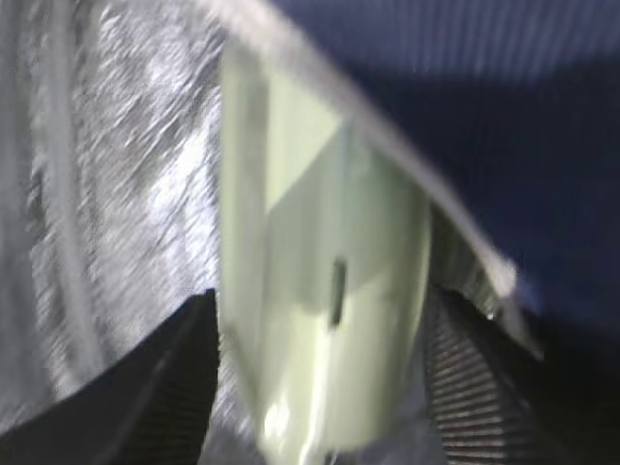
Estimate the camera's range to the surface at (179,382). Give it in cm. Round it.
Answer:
approx. 9 centimetres
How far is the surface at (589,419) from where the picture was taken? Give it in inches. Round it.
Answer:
approx. 3 inches
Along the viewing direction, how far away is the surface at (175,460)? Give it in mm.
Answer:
approx. 91 millimetres
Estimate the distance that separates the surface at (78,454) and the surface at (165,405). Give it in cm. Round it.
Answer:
approx. 2 centimetres
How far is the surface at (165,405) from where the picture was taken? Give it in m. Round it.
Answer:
approx. 0.09 metres
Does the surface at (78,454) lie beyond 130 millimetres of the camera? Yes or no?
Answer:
no
